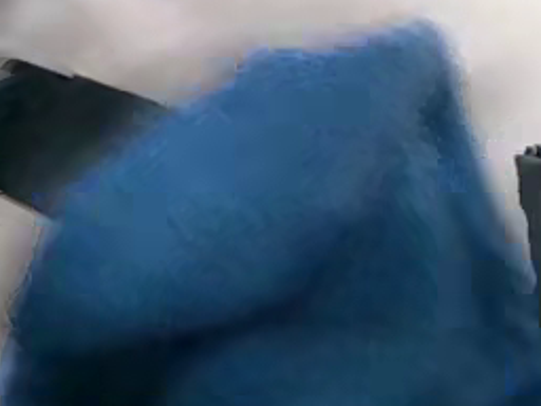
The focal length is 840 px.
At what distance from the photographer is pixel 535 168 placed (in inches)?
4.03

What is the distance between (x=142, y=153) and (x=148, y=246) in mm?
14

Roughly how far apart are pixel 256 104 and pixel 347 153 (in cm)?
1.4

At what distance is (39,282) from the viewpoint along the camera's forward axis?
4.37 inches

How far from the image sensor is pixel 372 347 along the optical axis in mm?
118

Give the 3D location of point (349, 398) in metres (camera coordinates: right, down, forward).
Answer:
(0.010, 0.025, 0.115)

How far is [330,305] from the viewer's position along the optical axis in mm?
118

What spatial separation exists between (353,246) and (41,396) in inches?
1.86

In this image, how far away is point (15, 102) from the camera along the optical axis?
0.551 ft

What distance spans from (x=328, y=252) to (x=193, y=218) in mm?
20

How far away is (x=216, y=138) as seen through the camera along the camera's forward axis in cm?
11.3

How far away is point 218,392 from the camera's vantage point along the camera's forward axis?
113 millimetres

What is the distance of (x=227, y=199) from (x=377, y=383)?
0.032 meters

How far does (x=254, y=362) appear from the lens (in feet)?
0.375

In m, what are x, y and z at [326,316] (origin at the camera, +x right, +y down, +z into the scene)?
(0.007, 0.015, 0.118)

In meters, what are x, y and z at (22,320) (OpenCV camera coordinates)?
(-0.034, 0.016, 0.114)

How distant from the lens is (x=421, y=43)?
12.6cm
